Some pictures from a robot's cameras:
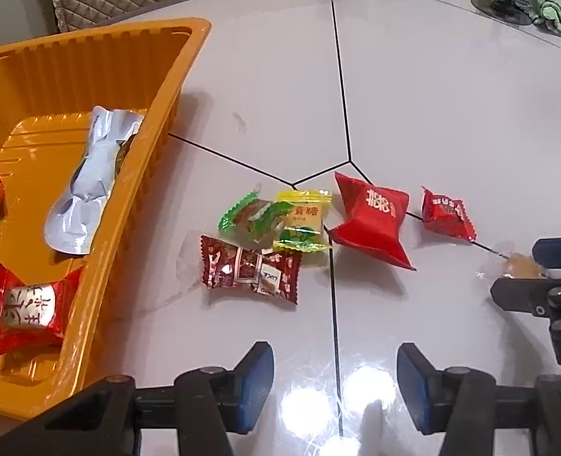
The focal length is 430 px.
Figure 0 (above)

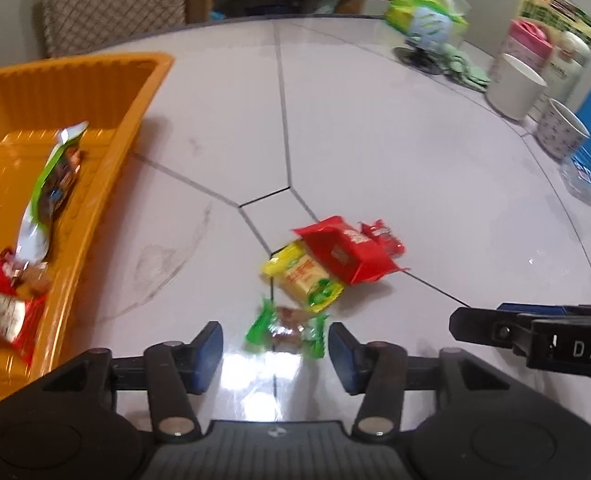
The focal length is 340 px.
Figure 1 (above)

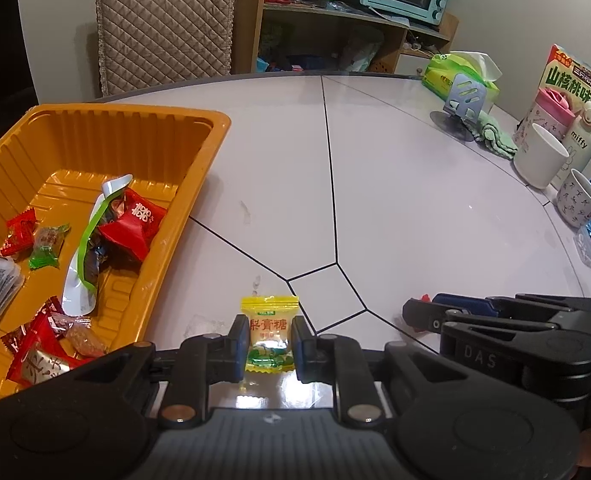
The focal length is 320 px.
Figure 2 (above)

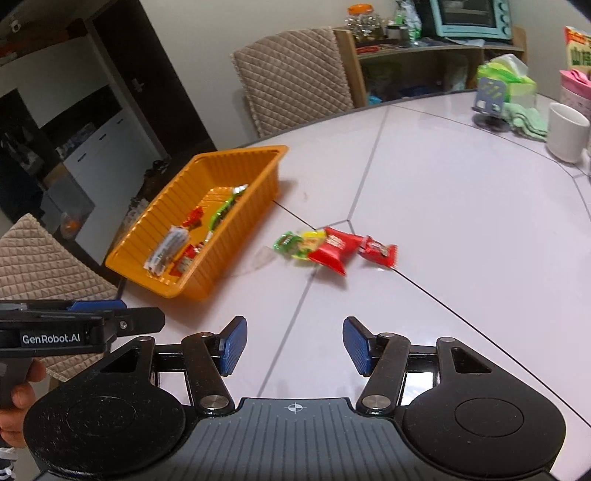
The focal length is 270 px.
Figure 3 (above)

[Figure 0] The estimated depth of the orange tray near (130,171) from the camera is 19.0 centimetres.
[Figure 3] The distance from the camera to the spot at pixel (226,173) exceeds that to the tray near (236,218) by 13.5 centimetres.
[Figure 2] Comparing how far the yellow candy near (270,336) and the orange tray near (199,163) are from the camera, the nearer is the yellow candy.
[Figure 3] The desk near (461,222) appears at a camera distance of 29.1 centimetres.
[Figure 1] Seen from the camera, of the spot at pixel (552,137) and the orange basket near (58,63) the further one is the spot at pixel (552,137).
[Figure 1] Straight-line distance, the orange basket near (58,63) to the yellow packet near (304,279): 27.4 centimetres.
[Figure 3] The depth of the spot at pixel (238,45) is 100.6 centimetres.
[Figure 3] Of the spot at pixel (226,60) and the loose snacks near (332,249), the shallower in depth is the loose snacks near (332,249).
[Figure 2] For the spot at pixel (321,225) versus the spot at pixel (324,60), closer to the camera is the spot at pixel (321,225).
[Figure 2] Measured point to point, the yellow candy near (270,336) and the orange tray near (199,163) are 11.8 centimetres apart.
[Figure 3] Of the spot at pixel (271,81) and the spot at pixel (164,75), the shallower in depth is the spot at pixel (271,81).
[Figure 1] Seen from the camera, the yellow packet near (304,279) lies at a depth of 20.3 centimetres.
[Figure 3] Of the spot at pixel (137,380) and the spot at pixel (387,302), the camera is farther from the spot at pixel (387,302).
